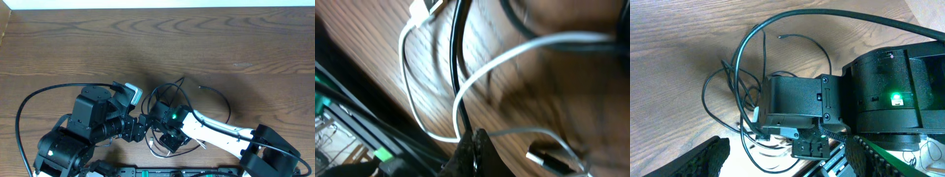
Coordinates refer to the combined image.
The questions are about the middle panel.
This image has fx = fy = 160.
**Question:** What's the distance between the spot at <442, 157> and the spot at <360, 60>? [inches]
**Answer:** Around 4.7in, point to point.

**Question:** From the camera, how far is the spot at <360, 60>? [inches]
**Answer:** Approximately 5.5in.

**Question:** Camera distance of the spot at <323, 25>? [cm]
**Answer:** I'd estimate 13.3cm.

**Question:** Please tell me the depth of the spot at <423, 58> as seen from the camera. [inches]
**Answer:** It's 4.7in away.

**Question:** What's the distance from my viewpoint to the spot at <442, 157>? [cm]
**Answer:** Somewhere near 16.1cm.

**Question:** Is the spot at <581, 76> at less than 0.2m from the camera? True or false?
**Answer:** true

